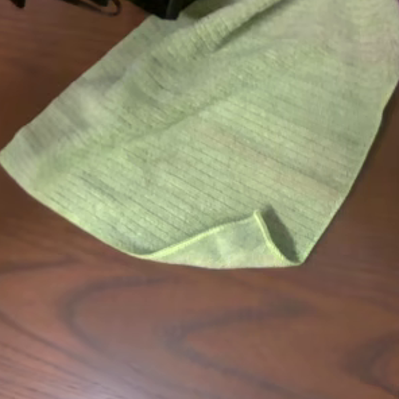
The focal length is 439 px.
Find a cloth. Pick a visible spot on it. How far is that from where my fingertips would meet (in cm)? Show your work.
Where the fingertips would meet: pixel (182, 397), depth ≈ 9.5 cm
Cloth: pixel (214, 131), depth ≈ 37.4 cm
Forward = object depth − fingertip depth = 37.4 − 9.5 = 27.9 cm
Right of the fingertips ≈ 2.7 cm
Down from the fingertips ≈ -12.5 cm
Total distance = √(forward² + right² + down²) = √(27.9² + 2.7² + (-12.5)²) = 30.7 cm
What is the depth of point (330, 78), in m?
0.36
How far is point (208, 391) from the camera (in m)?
0.33
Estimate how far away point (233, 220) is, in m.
0.35
